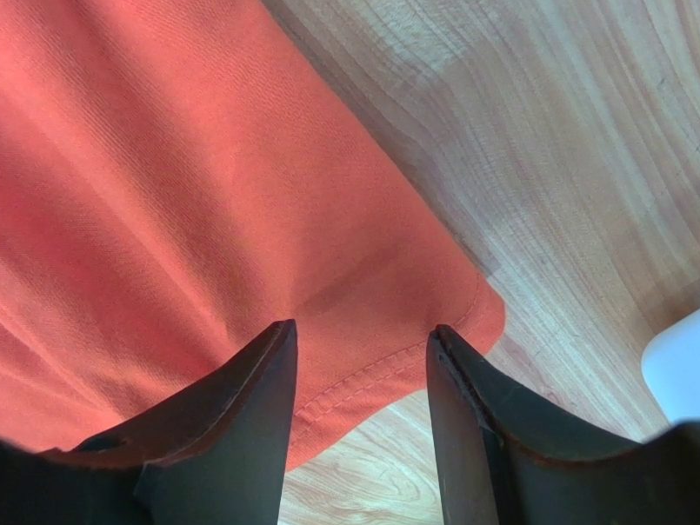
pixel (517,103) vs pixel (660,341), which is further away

pixel (660,341)

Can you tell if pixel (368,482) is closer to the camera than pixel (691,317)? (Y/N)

N.

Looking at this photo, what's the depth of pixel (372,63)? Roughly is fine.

That's 0.13 metres.

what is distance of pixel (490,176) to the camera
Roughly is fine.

It's about 0.16 metres away.

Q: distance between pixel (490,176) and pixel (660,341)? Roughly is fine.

That's roughly 0.09 metres.

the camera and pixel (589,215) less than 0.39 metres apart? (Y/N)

Y.

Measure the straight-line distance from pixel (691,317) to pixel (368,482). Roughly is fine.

About 0.14 metres apart.

